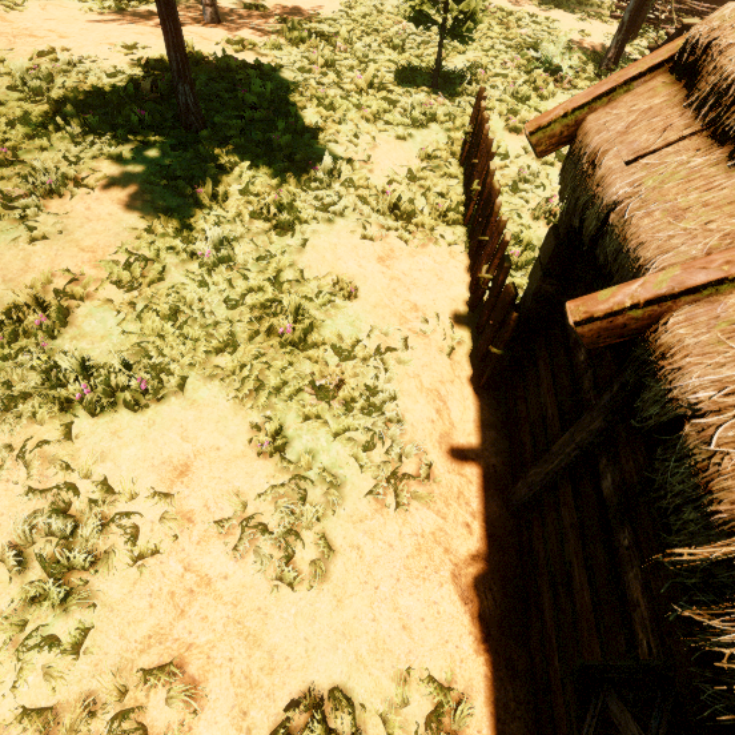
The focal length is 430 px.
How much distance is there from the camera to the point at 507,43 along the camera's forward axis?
12283mm

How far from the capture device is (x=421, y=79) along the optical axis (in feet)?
33.2

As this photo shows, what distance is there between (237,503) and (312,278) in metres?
3.28

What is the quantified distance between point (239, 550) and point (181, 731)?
130 cm

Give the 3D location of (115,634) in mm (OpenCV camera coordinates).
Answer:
(-2093, 2205, 3633)

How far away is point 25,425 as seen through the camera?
4370mm

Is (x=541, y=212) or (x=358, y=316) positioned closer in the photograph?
(x=358, y=316)

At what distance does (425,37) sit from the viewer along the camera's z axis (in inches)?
488

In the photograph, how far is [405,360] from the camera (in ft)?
18.6

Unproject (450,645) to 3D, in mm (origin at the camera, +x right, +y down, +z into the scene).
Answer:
(768, 2548, 4030)

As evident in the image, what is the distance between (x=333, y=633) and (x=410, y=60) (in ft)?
42.5

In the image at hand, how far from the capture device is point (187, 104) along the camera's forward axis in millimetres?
6762

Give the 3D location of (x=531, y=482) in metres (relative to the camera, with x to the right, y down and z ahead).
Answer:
(1.67, 1.16, 4.36)

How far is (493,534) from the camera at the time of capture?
16.0ft

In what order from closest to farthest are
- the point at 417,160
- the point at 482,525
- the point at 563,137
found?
the point at 563,137 → the point at 482,525 → the point at 417,160

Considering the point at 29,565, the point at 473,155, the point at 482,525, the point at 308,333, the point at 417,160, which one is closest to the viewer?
the point at 29,565

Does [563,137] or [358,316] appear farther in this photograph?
[358,316]

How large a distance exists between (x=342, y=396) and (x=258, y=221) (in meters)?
3.24

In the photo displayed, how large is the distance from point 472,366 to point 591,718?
3.96 m

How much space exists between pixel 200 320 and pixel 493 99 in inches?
333

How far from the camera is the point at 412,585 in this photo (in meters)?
4.24

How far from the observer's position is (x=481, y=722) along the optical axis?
154 inches

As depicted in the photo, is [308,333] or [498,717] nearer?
[498,717]
